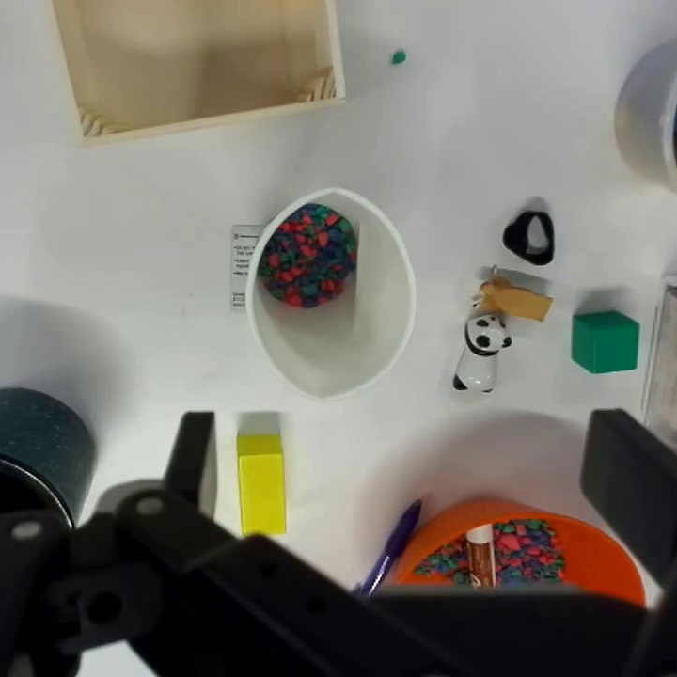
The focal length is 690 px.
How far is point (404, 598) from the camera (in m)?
0.095
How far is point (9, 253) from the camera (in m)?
0.413
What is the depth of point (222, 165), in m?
0.402
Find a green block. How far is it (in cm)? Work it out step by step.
Pixel: (606, 332)
Endpoints: (606, 312), (606, 372)
Size in pixels = 372 − 312 = 60 px
Physical size ≈ 3.8 cm
Depth = focal length × physical size ÷ size in pixels = 690 × 3.8 ÷ 60 = 43.7 cm
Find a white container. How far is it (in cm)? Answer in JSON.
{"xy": [330, 344], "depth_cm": 36.8}
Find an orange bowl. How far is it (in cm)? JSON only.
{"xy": [602, 570], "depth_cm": 47.9}
